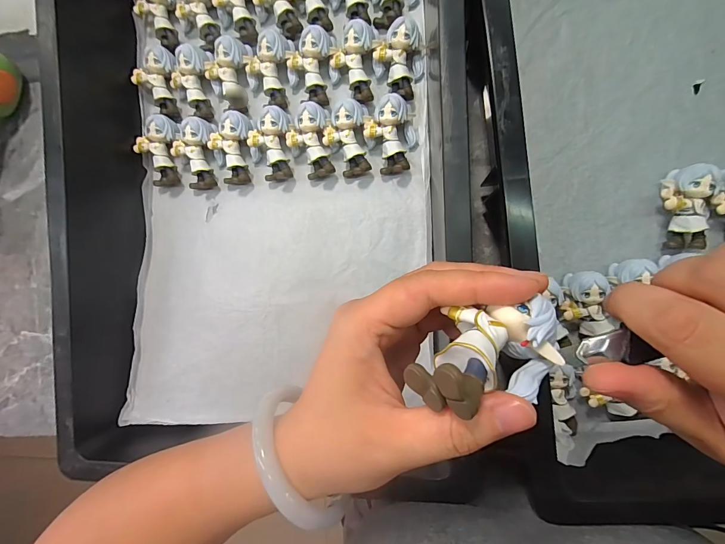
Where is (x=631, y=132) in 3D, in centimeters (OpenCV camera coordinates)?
(22.1, -11.4, 27.7)

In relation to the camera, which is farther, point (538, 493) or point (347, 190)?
point (347, 190)

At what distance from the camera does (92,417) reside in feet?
0.873

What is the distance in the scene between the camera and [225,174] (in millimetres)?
330

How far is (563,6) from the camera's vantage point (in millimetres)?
279

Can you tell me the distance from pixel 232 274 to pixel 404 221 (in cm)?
16.4

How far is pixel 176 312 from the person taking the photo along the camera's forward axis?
0.308 metres

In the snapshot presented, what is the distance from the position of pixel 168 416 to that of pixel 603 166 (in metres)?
0.427

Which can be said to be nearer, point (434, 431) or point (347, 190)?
point (434, 431)

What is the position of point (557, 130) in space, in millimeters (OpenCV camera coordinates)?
(165, -119, 285)

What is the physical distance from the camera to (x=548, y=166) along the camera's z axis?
287 mm

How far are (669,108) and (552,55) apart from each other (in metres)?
0.102

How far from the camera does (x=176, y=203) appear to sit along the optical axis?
0.328 metres

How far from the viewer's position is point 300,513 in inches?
5.55

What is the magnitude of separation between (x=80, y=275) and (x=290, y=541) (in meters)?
0.484

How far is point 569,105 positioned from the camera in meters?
0.283

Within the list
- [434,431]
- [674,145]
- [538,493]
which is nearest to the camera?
[434,431]

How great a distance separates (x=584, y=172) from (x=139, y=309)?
41.2cm

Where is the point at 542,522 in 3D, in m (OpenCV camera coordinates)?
(0.113, 0.157, 0.211)

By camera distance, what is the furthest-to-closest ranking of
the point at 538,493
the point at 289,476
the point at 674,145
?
1. the point at 674,145
2. the point at 538,493
3. the point at 289,476

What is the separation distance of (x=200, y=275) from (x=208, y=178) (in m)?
0.091

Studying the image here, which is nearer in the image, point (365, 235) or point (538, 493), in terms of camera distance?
point (538, 493)

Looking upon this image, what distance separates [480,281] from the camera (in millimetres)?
123
